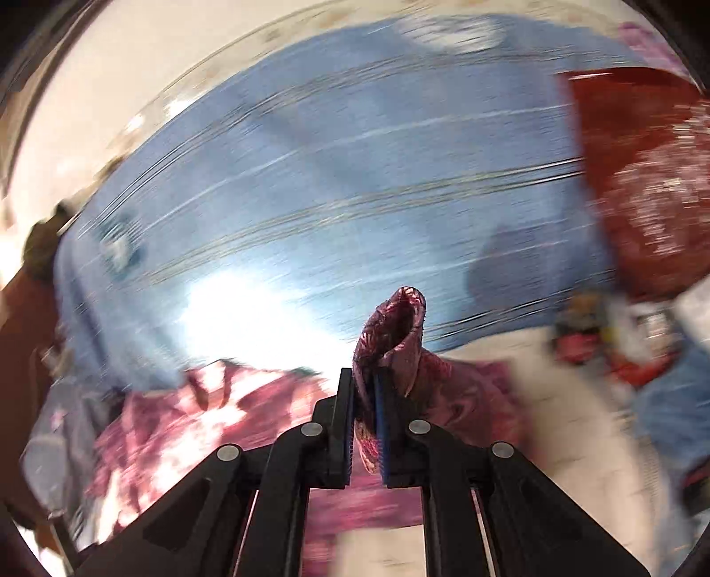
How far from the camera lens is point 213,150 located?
0.799 ft

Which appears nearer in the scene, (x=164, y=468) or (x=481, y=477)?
(x=481, y=477)

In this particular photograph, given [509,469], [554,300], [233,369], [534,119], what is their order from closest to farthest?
[509,469]
[534,119]
[554,300]
[233,369]

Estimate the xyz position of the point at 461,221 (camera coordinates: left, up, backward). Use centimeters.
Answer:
(-10.0, 8.1, -24.6)

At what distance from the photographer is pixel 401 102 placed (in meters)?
0.21

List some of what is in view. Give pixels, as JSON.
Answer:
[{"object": "sleeve", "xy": [395, 328]}]

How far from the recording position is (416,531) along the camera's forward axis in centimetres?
17.1

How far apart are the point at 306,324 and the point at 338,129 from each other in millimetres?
209

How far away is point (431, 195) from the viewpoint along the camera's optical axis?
9.51 inches

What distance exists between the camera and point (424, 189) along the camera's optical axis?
0.24 metres

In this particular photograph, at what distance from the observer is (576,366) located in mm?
231

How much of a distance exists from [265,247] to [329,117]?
15.1 centimetres

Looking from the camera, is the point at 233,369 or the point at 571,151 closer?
the point at 571,151

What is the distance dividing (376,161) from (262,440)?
1.075ft

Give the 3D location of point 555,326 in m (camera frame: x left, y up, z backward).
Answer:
(-0.236, -0.026, -0.268)

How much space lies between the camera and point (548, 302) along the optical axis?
0.27 m

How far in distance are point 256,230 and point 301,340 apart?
13.4 cm

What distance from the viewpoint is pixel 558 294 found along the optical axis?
26.1 centimetres
